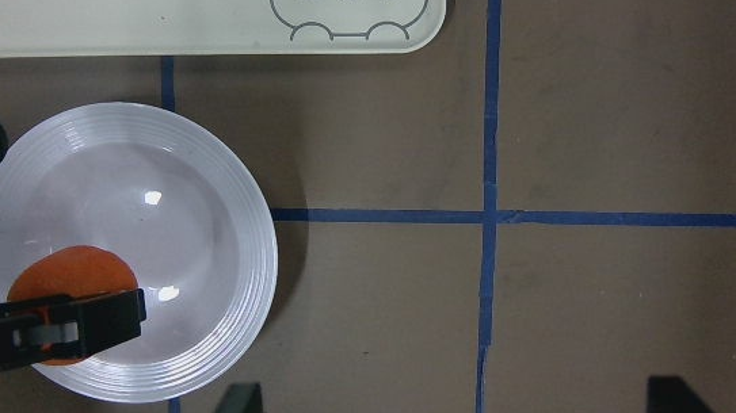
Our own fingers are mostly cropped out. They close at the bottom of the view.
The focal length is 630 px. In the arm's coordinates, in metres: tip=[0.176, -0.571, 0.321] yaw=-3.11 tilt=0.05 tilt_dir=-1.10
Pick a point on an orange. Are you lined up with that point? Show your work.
Orange: pixel (80, 271)
Where the gripper would land: (430, 222)
Error right in the picture: about -0.225 m
Error up in the picture: about -0.016 m
Picture right, in the arm's axes = (cos(yaw), sin(yaw)) = (cos(-3.11), sin(-3.11)) = (-1.000, -0.032)
Picture up, in the arm's axes = (-sin(yaw), cos(yaw)) = (0.032, -1.000)
Move = error right * picture right + error up * picture up = -0.225 * (-1.000, -0.032) + (-0.016) * (0.032, -1.000) = (0.224, 0.023) m
Target = tip + move = (0.176, -0.571) + (0.224, 0.023) = (0.400, -0.548) m
Length of the move = sqrt(0.224^2 + 0.023^2) = 0.225 m
Lined up (within 0.02 m)? 0.225 >= 0.02, so no
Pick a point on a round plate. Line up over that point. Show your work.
Round plate: pixel (132, 180)
Where the gripper would land: (430, 222)
Error right in the picture: about -0.225 m
Error up in the picture: about 0.037 m
Picture right, in the arm's axes = (cos(yaw), sin(yaw)) = (cos(-3.11), sin(-3.11)) = (-1.000, -0.032)
Picture up, in the arm's axes = (-sin(yaw), cos(yaw)) = (0.032, -1.000)
Move = error right * picture right + error up * picture up = -0.225 * (-1.000, -0.032) + 0.037 * (0.032, -1.000) = (0.226, -0.030) m
Target = tip + move = (0.176, -0.571) + (0.226, -0.030) = (0.402, -0.601) m
Length of the move = sqrt(0.226^2 + (-0.030)^2) = 0.228 m
Lined up before the move (within 0.02 m)? 0.228 >= 0.02, so no
